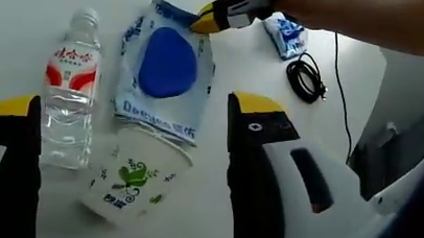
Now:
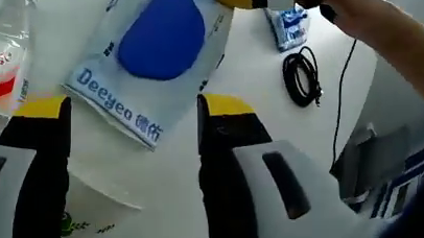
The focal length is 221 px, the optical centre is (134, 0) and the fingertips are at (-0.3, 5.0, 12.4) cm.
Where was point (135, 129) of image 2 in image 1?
[177, 134]
